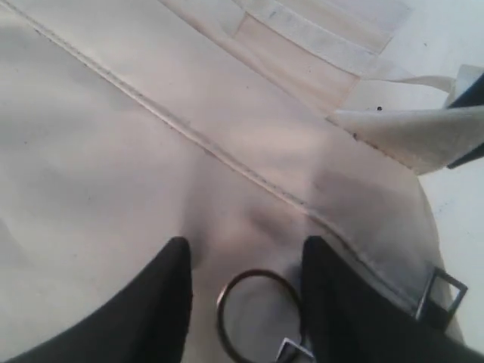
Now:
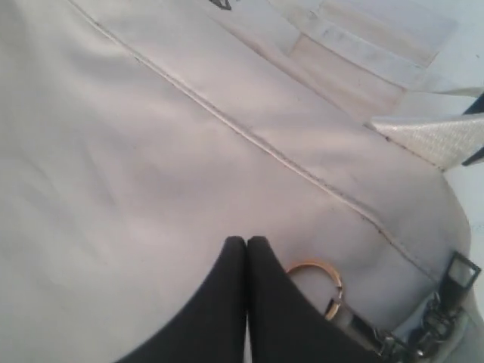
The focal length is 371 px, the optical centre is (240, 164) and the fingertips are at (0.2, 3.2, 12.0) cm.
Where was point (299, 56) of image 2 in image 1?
[244, 38]
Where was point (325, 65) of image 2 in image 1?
[273, 50]
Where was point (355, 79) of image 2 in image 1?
[305, 66]
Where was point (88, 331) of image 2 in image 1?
out of view
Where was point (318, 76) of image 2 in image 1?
[265, 61]
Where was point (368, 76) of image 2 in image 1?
[319, 62]
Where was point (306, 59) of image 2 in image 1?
[252, 42]
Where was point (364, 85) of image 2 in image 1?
[314, 72]
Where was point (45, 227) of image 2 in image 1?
out of view
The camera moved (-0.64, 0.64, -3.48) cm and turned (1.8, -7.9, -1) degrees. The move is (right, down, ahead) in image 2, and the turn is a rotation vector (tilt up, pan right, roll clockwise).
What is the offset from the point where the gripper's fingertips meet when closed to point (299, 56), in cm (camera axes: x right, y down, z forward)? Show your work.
Match in image 1: (244, 38)
Lens distortion: small
Corrected for the turn = (244, 38) rotated by (-1.8, 7.9, 1) degrees = (297, 50)
Disparity in y = 50 - 56 = -6 px, too small to triangulate
Depth by eye: about 31.0 cm
Right of the camera = (x - centre x) * depth / focal length = (299 - 240) * 31.0 / 371 = 4.9 cm
Down from the camera = (y - centre y) * depth / focal length = (56 - 164) * 31.0 / 371 = -9.0 cm
Offset = (right, down, depth) - fingertips = (4.9, -9.0, 31.0) - (0.2, 3.2, 12.0) = (4.7, -12.2, 19.0) cm
Between the fingers? no
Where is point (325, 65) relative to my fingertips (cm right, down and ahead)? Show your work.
Match in image 1: (273, 50)
Lens distortion: small
Corrected for the turn = (273, 50) rotated by (-1.8, 7.9, 1) degrees = (327, 61)
Disparity in y = 61 - 65 = -4 px, too small to triangulate
Depth by eye: about 30.9 cm
Right of the camera = (x - centre x) * depth / focal length = (325 - 240) * 30.9 / 371 = 7.1 cm
Down from the camera = (y - centre y) * depth / focal length = (65 - 164) * 30.9 / 371 = -8.2 cm
Offset = (right, down, depth) - fingertips = (7.1, -8.2, 30.9) - (0.2, 3.2, 12.0) = (6.9, -11.4, 18.9) cm
Between the fingers? no
